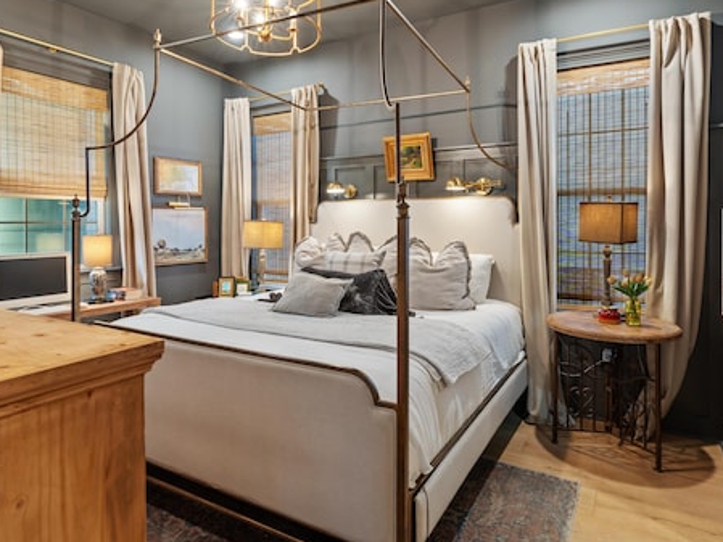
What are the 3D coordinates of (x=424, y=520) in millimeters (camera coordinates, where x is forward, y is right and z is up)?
(1801, 227, -895)

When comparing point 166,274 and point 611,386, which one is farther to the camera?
point 166,274

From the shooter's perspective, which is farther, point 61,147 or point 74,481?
point 61,147

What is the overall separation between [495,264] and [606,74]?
5.04 ft

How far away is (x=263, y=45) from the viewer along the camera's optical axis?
439 centimetres

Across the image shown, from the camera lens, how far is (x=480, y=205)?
3.71 metres

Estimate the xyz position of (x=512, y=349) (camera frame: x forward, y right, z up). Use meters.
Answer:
(3.22, 1.00, -0.51)

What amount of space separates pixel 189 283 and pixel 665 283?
3.98 m

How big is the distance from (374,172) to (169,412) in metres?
2.68

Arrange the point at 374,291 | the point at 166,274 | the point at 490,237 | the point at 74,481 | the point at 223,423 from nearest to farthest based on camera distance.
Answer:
the point at 74,481
the point at 223,423
the point at 374,291
the point at 490,237
the point at 166,274

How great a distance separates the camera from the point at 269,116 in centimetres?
479

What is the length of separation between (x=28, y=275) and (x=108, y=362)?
10.4ft

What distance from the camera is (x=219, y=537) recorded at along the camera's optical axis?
219cm

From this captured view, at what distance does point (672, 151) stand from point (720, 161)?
325 millimetres

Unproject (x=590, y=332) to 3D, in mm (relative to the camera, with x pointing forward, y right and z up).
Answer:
(2765, 1298, -342)

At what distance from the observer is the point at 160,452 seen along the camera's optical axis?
233 centimetres

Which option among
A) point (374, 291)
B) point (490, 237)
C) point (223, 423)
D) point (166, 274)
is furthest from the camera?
point (166, 274)

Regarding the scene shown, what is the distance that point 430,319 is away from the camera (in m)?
2.79

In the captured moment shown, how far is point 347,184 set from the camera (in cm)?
437

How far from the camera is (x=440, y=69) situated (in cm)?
388

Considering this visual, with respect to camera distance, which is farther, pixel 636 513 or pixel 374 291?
pixel 374 291

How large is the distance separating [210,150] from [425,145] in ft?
7.54

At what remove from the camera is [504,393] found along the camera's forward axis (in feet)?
9.58
